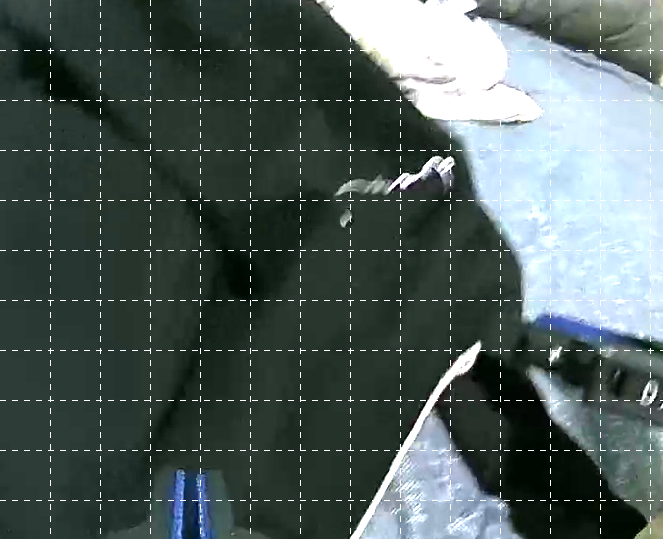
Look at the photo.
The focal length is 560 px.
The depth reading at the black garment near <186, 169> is 207 millimetres.
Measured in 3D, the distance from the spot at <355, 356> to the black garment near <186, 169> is 94 millimetres.
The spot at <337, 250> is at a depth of 223 millimetres.
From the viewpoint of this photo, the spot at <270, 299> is 204 millimetres away.
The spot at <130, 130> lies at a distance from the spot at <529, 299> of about 247 millimetres.
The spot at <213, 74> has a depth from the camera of 218 millimetres.
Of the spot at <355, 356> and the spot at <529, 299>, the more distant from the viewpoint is the spot at <529, 299>.
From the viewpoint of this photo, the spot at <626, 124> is 739 millimetres away.
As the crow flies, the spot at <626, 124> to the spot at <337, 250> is 718 millimetres.
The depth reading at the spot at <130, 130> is 210 millimetres.
